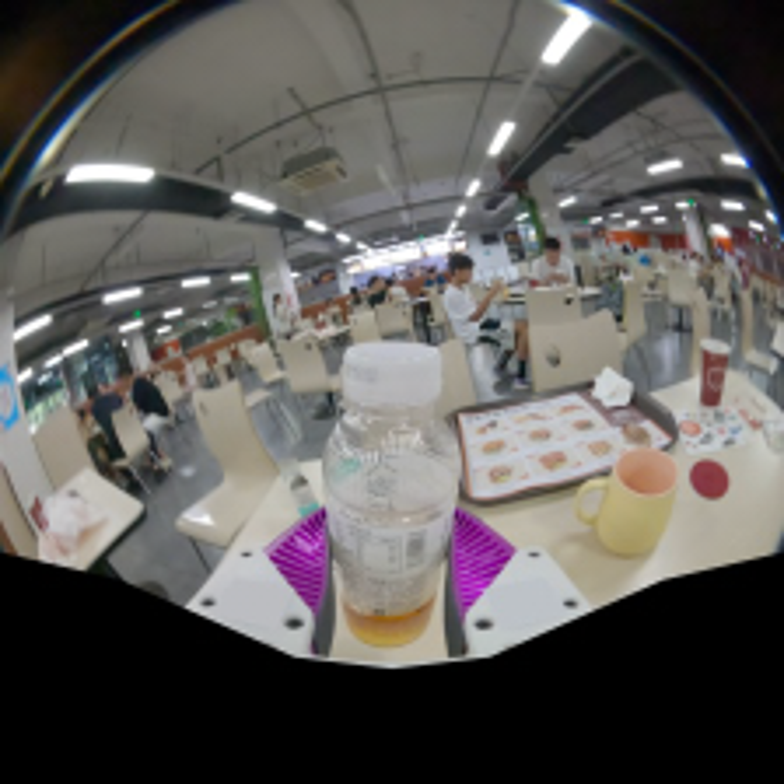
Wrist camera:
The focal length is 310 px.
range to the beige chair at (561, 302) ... 156 cm
